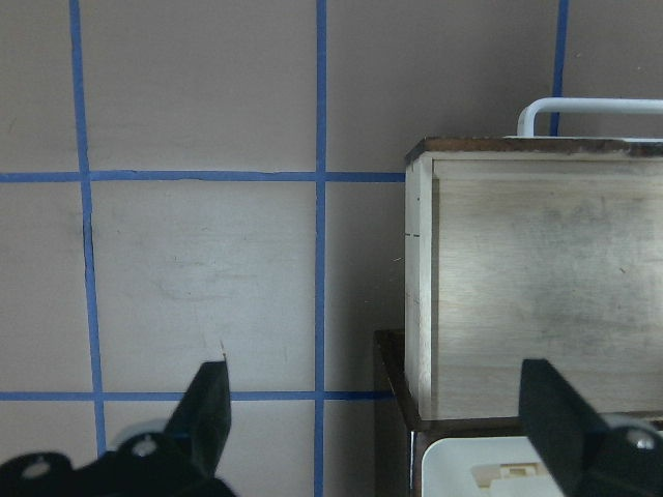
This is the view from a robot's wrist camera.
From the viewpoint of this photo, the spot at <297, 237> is 50 centimeters away.
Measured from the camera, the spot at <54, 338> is 51 centimeters away.
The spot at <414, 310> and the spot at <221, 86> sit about 29 centimeters from each other.
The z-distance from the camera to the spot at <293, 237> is 50 centimeters.
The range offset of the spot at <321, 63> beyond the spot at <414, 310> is 11 centimeters.
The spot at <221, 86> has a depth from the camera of 48 centimeters.
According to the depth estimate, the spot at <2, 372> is 51 centimeters from the camera.
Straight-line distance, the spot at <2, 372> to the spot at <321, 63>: 47 centimeters.
